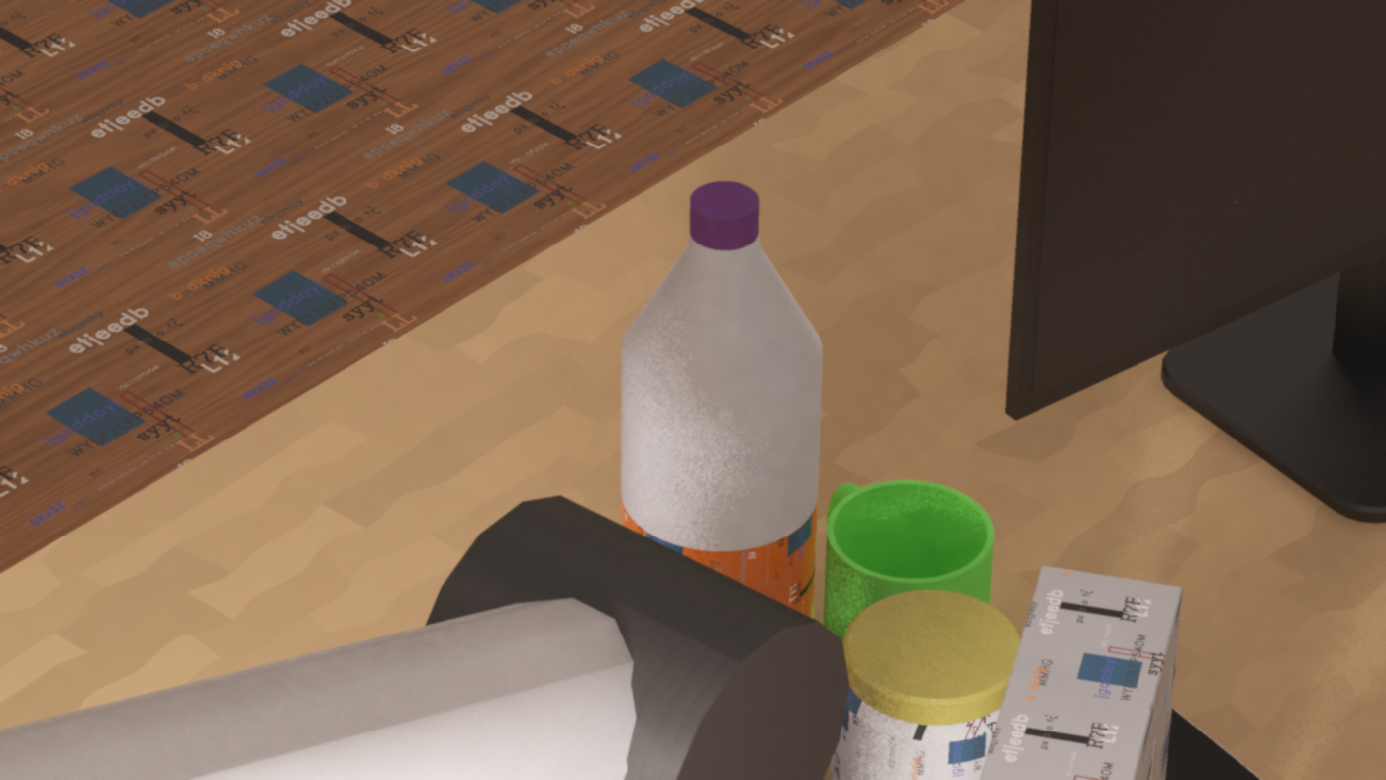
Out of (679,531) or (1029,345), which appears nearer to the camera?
(679,531)

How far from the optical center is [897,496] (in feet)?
7.45

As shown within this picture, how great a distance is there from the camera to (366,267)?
379.5cm

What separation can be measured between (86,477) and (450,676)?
6.614ft

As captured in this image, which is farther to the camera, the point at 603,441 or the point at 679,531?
the point at 603,441

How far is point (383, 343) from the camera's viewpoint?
3713 millimetres

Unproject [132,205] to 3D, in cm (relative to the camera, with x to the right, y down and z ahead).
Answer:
(-44.6, -14.7, 386.1)

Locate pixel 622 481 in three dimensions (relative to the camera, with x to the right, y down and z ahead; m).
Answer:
(-0.031, 0.041, 2.153)

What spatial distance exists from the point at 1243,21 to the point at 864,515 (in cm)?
29.1

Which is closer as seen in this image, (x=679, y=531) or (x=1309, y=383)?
(x=679, y=531)

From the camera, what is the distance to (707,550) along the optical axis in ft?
6.99

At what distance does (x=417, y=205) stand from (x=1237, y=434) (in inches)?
59.30

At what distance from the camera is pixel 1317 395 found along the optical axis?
8.122 ft

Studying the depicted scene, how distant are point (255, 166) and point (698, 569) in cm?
225.6

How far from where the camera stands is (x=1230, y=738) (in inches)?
89.45

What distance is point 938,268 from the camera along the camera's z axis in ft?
8.46

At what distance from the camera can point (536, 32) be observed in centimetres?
407.8
